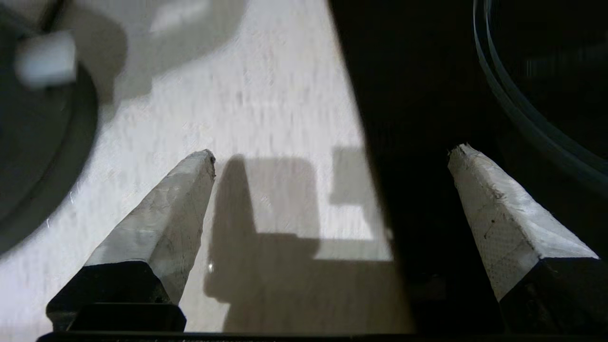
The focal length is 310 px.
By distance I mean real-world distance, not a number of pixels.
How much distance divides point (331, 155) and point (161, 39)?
0.14 meters

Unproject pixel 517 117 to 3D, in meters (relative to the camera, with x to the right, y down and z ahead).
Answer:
(0.074, -0.020, 0.107)

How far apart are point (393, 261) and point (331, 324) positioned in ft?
0.13

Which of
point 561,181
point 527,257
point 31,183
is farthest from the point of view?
point 31,183

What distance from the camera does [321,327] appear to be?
12.2cm

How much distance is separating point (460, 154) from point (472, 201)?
0.02 meters

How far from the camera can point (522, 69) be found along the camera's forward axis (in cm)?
11.2

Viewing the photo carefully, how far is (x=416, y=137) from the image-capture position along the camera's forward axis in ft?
0.36

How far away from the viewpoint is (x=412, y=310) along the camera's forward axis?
0.314ft

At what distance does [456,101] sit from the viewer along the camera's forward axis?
0.369ft

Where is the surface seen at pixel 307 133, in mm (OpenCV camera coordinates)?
(1, -19, 146)

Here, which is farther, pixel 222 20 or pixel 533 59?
pixel 222 20

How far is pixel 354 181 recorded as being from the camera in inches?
4.29

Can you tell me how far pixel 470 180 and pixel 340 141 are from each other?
46 millimetres

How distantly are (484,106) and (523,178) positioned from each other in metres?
0.03

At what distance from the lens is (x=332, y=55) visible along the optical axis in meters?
0.13

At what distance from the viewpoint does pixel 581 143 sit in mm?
101

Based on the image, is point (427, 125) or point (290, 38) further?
point (290, 38)

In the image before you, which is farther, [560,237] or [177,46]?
[177,46]

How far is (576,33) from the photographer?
4.56 inches

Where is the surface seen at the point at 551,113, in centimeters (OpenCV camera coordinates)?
(8.5, -2.1, 10.5)

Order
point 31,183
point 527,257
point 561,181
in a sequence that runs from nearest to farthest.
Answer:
1. point 527,257
2. point 561,181
3. point 31,183
